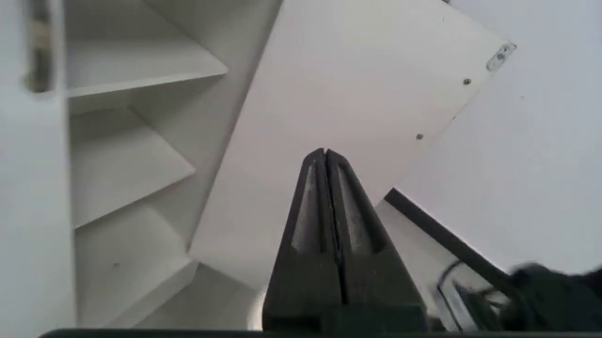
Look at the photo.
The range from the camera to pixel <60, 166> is nineteen centimetres.
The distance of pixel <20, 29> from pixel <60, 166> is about eight centimetres.
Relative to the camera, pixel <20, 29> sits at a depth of fifteen centimetres.
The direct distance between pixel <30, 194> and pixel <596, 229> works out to one hundred seventeen centimetres.
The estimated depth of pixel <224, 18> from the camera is twenty-nine centimetres.
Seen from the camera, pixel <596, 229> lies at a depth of eighty-two centimetres.
